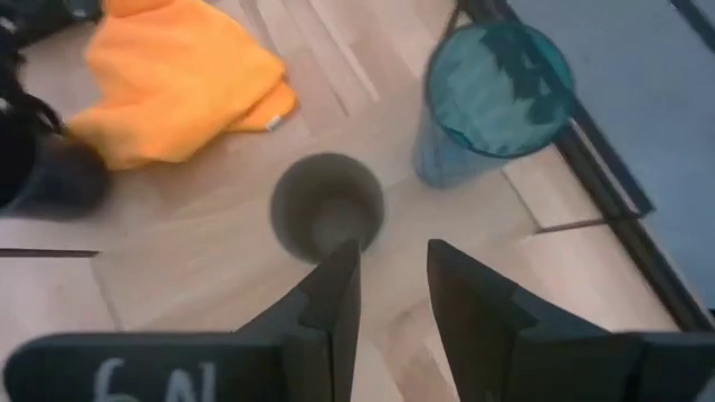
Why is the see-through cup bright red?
The see-through cup isn't red; it is a teal-blue color.
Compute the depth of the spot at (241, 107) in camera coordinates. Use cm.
40.7
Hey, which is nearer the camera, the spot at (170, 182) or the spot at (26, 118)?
spot at (26, 118)
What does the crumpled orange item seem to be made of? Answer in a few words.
Soft fabric
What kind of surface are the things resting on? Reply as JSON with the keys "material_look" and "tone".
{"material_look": "wood", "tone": "light"}
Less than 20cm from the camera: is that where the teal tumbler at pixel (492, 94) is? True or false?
False
